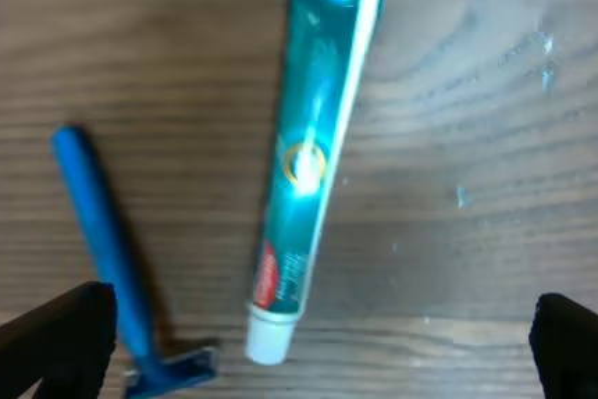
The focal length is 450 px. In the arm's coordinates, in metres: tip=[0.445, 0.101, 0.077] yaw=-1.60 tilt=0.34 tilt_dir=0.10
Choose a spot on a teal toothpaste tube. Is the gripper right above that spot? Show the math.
Teal toothpaste tube: at (313, 156)
Where the gripper would land: (329, 218)
Error right in the image ≈ -0.006 m
Error up in the image ≈ 0.024 m
Image right, in the arm's axes = (cos(yaw), sin(yaw)) = (cos(-1.60), sin(-1.60)) = (-0.029, -1.000)
Image up, in the arm's axes = (-sin(yaw), cos(yaw)) = (1.000, -0.029)
Move = error right × image right + error up × image up = -0.006 × (-0.029, -1.000) + 0.024 × (1.000, -0.029) = (0.024, 0.005) m
Goal = tip + move = (0.445, 0.101) + (0.024, 0.005) = (0.469, 0.106) m
Length of the move = √(0.024² + 0.005²) = 0.025 m
Lined up (within 0.02 m)? 0.025 ≥ 0.02, so no
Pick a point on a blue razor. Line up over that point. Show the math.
Blue razor: at (113, 252)
Where the gripper would land: (329, 218)
Error right in the image ≈ -0.083 m
Error up in the image ≈ -0.014 m
Image right, in the arm's axes = (cos(yaw), sin(yaw)) = (cos(-1.60), sin(-1.60)) = (-0.029, -1.000)
Image up, in the arm's axes = (-sin(yaw), cos(yaw)) = (1.000, -0.029)
Move = error right × image right + error up × image up = -0.083 × (-0.029, -1.000) + (-0.014) × (1.000, -0.029) = (-0.012, 0.083) m
Goal = tip + move = (0.445, 0.101) + (-0.012, 0.083) = (0.433, 0.184) m
Length of the move = √((-0.012)² + 0.083²) = 0.084 m
Lined up to begin with (within 0.02 m)? 0.084 ≥ 0.02, so no
